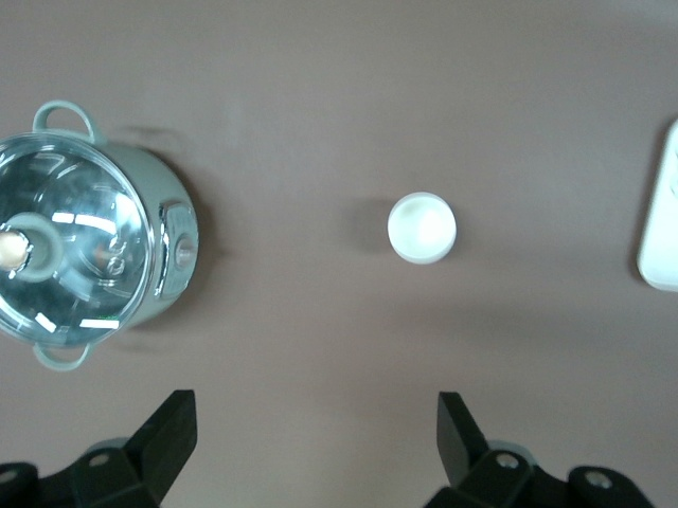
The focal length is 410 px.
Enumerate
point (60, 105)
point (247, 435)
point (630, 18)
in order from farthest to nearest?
point (247, 435)
point (630, 18)
point (60, 105)

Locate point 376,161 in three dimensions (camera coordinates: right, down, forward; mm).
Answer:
(46, -130, 549)

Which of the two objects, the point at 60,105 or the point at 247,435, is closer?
the point at 60,105

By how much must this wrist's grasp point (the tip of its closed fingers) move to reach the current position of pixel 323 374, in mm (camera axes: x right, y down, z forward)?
(-17, 106, 433)

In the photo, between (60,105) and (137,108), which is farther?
(137,108)

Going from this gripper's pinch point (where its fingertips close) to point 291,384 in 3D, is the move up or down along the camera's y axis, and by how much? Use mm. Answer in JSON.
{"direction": "down", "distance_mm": 124}

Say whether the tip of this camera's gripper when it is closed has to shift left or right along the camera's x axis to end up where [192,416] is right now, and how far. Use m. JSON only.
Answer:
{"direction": "left", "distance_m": 0.044}

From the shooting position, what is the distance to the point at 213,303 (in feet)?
1.949

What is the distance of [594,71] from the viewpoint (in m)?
0.512

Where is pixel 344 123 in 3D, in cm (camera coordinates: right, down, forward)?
(0.3, -18.0, 54.4)

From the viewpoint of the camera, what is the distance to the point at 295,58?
536mm

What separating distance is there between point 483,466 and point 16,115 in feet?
2.394

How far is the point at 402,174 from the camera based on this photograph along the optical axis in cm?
54.9

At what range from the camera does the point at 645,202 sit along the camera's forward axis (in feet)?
1.741

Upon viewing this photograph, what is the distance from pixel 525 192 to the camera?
1.771 ft

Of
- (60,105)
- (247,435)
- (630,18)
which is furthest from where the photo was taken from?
(247,435)

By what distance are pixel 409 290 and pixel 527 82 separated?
1.015 feet

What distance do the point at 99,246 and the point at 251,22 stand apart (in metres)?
0.350

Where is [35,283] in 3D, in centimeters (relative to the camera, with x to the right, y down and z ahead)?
(-38.0, 3.0, 50.4)

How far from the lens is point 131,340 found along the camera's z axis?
61.2 centimetres

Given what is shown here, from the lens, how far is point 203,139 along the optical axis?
56.0 cm

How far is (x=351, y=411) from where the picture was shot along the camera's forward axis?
1.979ft

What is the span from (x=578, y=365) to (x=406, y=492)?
0.314 m

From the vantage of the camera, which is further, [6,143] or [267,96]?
[267,96]

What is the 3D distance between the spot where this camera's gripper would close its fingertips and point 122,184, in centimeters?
38.9

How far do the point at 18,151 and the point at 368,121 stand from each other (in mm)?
410

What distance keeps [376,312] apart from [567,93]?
1.238 ft
